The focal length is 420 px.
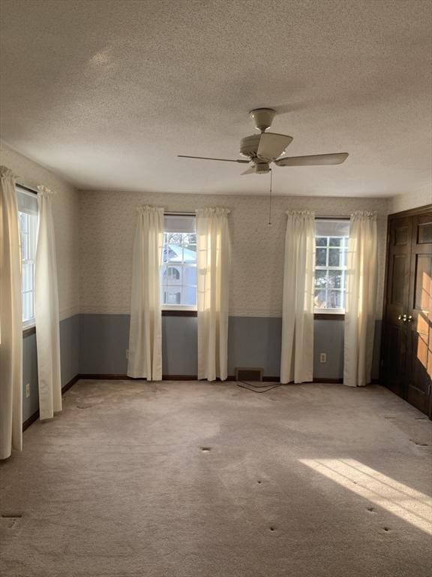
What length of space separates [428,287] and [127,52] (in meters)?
3.84

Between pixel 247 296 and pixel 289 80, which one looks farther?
pixel 247 296

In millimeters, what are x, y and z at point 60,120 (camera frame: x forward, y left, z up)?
(2697, 998, 1075)

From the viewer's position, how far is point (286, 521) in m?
2.52

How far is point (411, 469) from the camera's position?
3223mm

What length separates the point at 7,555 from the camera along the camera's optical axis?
2.19 meters

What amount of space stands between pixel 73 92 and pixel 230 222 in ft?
11.1

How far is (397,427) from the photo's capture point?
405 cm

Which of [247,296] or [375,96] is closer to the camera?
[375,96]

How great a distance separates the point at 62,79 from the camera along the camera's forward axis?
208cm

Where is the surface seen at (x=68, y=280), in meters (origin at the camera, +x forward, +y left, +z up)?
(5.04, 1.77, 0.09)

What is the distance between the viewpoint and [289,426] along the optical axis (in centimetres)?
400

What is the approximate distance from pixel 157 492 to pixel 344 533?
1.20m

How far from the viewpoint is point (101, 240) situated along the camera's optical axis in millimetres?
5453

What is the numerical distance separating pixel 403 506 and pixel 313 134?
252 centimetres

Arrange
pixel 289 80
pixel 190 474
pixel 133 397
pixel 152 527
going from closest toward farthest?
pixel 289 80, pixel 152 527, pixel 190 474, pixel 133 397

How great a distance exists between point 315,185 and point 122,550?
3906mm

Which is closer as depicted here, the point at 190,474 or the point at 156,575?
the point at 156,575

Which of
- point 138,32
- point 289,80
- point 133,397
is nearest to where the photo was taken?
point 138,32

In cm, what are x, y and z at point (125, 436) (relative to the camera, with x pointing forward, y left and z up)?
(371, 80, -130)

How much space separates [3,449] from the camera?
3.13m

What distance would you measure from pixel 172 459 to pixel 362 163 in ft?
9.62

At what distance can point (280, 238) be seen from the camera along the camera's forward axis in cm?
552
